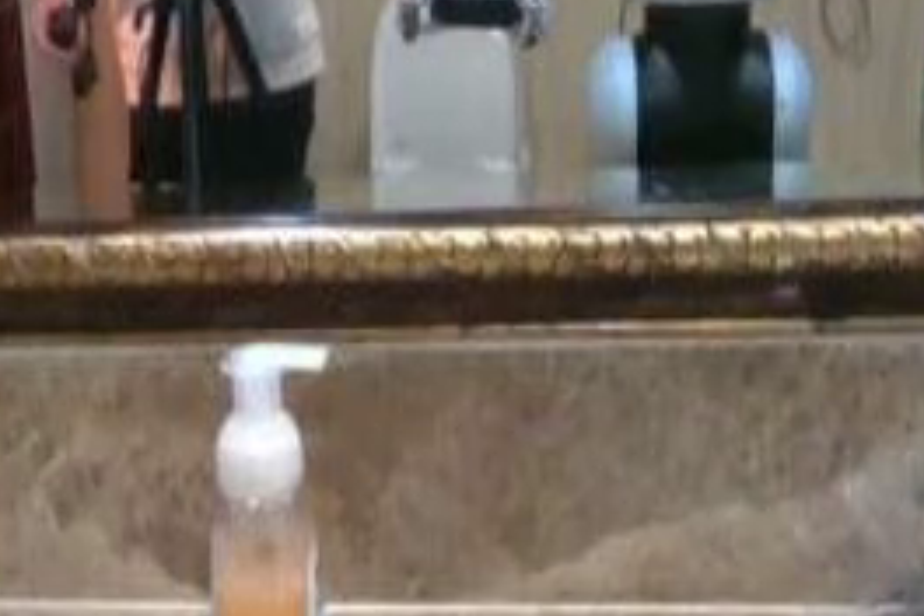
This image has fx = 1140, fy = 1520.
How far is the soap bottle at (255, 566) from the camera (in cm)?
52.1
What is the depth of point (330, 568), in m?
0.633
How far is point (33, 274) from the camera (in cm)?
61.7
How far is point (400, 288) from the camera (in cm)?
60.2
